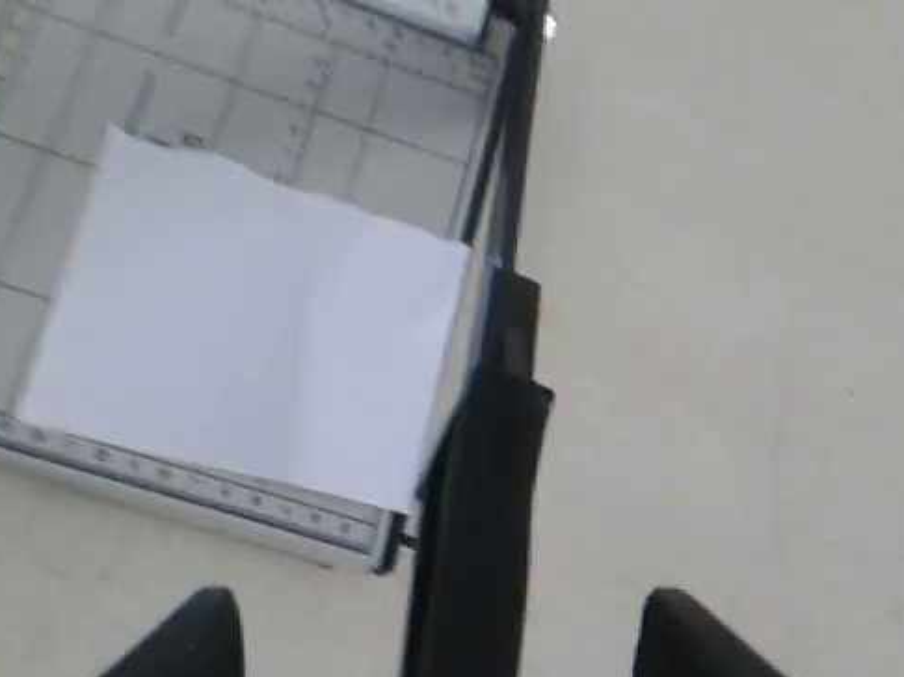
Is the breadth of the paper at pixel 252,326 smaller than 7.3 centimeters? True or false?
false
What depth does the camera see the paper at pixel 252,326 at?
31.8 centimeters
